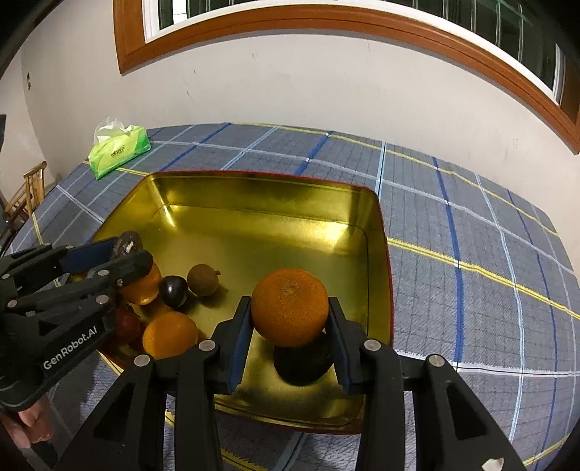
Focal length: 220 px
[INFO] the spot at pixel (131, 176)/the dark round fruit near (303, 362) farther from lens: spot at pixel (131, 176)
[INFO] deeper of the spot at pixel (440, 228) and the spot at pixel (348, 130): spot at pixel (348, 130)
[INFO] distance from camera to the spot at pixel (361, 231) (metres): 0.20
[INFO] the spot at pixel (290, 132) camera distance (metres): 0.38
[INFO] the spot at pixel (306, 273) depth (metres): 0.11
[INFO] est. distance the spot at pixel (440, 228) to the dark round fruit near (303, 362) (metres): 0.22
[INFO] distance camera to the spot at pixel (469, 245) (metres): 0.20
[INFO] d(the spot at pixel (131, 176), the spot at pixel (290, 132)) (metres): 0.30
